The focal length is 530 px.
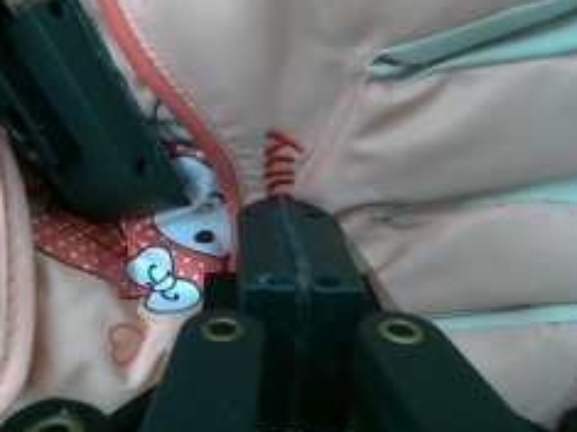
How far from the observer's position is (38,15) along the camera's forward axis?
0.238 ft

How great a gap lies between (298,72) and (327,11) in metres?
0.015

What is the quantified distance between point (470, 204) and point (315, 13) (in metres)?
0.052

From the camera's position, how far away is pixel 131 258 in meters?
0.123

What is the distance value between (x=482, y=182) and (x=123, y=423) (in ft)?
0.271

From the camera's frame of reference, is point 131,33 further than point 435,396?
Yes

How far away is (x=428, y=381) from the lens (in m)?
0.063

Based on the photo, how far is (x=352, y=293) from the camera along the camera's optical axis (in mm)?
77

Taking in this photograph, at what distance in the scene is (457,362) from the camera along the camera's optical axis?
67 millimetres

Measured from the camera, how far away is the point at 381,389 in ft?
0.212

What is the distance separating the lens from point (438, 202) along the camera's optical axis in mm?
109

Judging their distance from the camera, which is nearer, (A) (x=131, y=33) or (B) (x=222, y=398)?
(B) (x=222, y=398)

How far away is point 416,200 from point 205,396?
66 mm

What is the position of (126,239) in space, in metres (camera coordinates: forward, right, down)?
(0.123, -0.038, 0.006)

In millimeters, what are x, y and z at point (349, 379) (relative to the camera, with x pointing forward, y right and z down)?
(80, 9, 24)

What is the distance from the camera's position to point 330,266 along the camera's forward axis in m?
0.083
